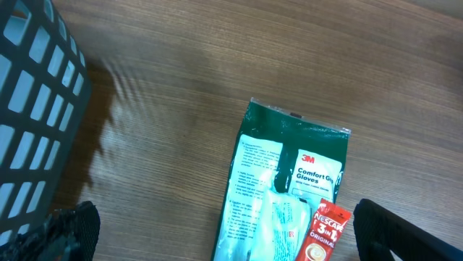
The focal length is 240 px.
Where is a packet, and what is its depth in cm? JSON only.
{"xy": [330, 220], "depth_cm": 23.2}
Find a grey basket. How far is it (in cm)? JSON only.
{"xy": [45, 88], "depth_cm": 17.7}
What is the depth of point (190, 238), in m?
0.26
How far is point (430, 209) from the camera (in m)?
0.31
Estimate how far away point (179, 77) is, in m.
0.30
